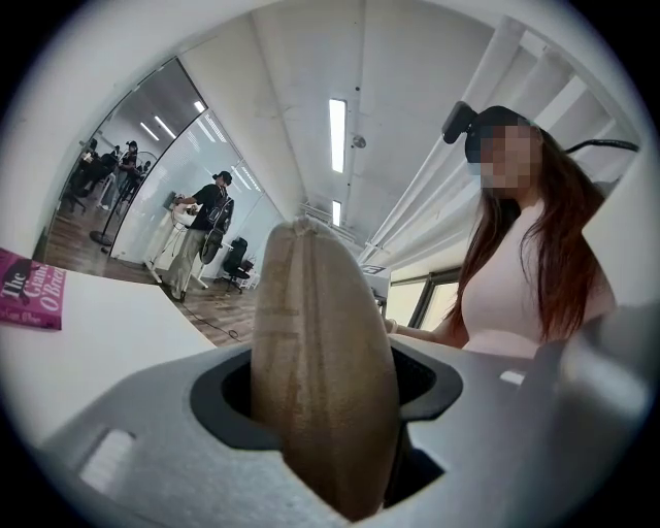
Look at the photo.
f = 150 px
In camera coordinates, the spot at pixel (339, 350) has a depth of 0.07 m.
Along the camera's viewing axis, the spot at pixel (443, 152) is 0.68 m out.
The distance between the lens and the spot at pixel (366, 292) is 0.09 m.
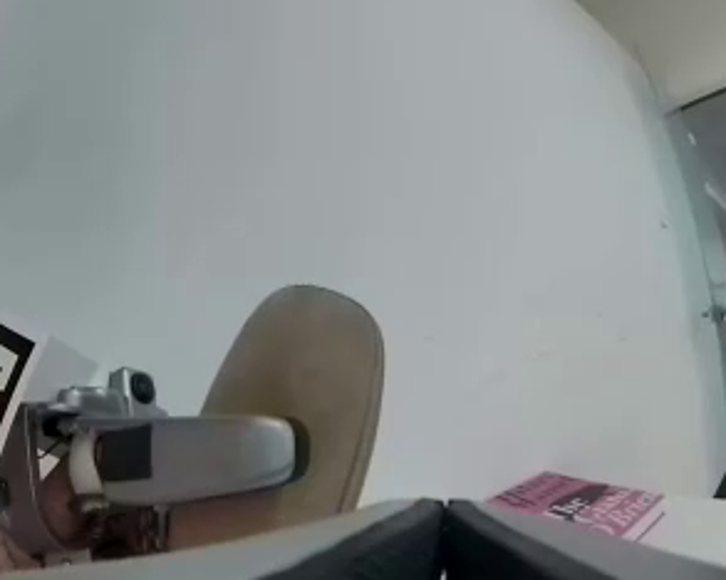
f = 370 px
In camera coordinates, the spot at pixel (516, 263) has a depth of 0.73 m.
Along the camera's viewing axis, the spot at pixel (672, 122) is 1.85 m out.
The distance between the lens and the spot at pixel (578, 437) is 0.70 m.
